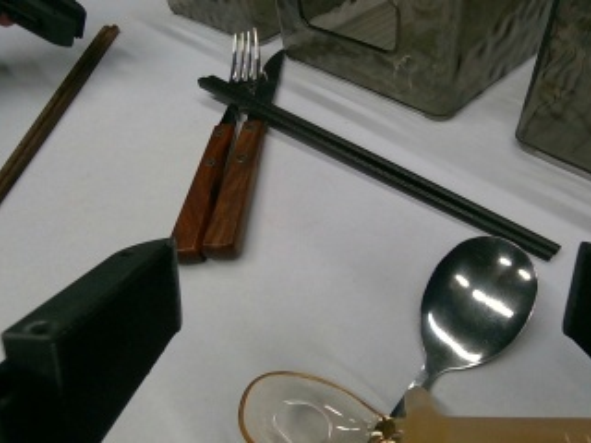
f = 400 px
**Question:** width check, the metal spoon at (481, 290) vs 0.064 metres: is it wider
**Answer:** no

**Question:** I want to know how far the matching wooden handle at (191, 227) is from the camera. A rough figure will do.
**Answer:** approximately 18 centimetres

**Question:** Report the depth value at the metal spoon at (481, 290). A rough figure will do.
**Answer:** approximately 14 centimetres

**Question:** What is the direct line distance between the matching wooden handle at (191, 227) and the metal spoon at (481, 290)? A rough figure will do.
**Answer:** approximately 12 centimetres

